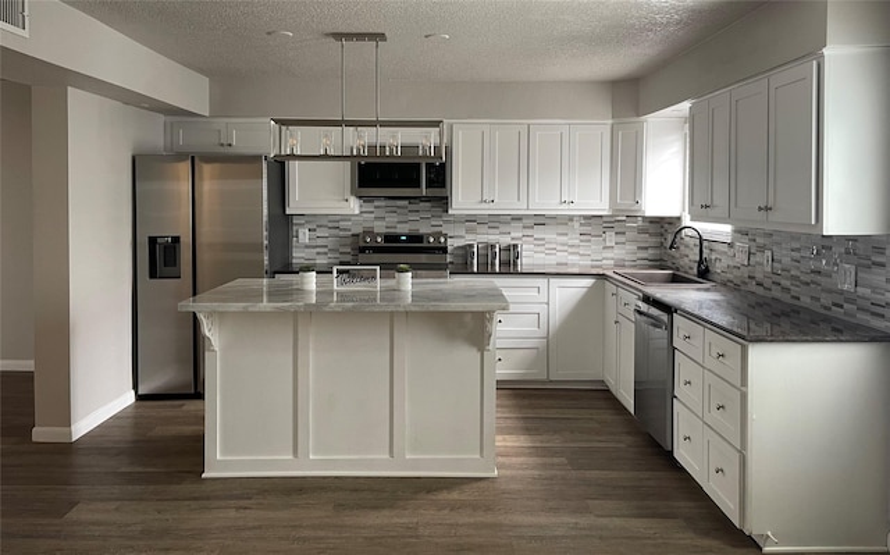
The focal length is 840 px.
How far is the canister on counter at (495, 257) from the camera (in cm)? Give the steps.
Opposite edges: (494, 243), (494, 271)
True size ≈ 23.3 cm
Size in pixels = 271 - 243 = 28 px
Depth = focal length × true size / size in pixels = 840 × 23.3 / 28 = 699.0 cm
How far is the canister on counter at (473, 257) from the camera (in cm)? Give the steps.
Opposite edges: (472, 243), (472, 271)
True size ≈ 23.9 cm
Size in pixels = 271 - 243 = 28 px
Depth = focal length × true size / size in pixels = 840 × 23.9 / 28 = 717.0 cm
